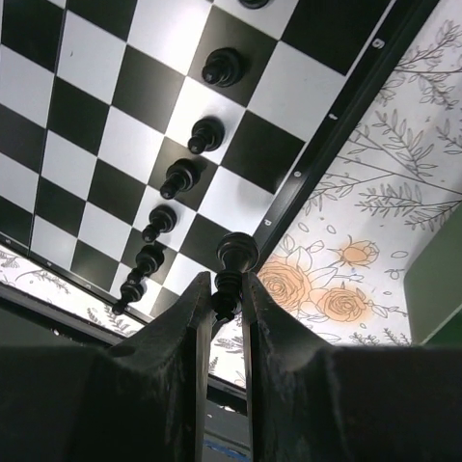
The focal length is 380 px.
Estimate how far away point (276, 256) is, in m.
0.229
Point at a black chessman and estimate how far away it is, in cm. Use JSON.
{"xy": [207, 131], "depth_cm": 17.6}
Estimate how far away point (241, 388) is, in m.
0.304
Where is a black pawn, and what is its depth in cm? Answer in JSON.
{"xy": [162, 218], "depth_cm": 20.9}
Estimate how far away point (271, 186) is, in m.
0.189
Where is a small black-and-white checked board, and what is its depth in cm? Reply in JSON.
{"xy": [74, 97], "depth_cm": 19.4}
